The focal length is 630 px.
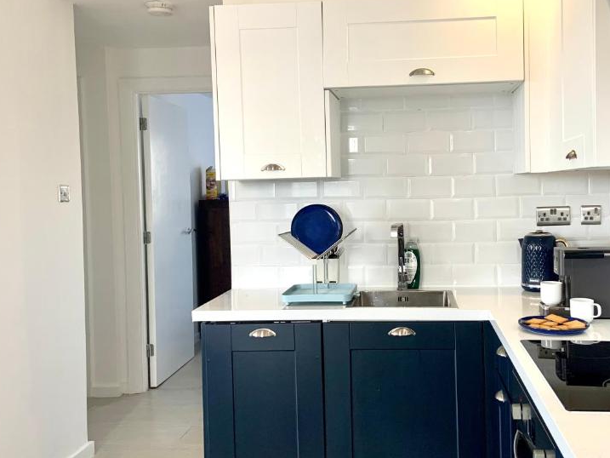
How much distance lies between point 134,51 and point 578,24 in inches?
129

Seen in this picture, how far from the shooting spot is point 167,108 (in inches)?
194

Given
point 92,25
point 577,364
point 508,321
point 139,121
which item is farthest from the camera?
point 139,121

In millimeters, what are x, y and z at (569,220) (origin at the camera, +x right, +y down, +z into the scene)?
(1239, -41, 2884)

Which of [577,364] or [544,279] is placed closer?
[577,364]

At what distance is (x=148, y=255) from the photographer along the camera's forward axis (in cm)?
469

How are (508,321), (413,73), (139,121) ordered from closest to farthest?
(508,321) → (413,73) → (139,121)

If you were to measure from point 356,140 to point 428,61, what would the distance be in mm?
574

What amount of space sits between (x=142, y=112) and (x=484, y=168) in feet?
8.61

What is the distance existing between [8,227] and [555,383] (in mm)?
2364

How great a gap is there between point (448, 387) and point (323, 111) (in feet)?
4.14

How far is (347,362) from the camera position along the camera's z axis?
249 cm

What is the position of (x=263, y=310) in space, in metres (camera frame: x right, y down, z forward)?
(-0.16, 0.32, 2.56)

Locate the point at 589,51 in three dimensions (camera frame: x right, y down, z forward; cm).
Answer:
(87, -54, 187)

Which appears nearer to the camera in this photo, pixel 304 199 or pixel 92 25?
pixel 304 199

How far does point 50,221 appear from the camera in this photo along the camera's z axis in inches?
126

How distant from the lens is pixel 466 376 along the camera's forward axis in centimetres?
241

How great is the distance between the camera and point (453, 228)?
3.00m

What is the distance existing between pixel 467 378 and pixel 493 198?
0.95 meters

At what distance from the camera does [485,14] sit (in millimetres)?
2595

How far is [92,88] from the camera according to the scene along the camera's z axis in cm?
448

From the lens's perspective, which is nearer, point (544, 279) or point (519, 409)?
point (519, 409)

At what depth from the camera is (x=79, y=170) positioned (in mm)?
3458
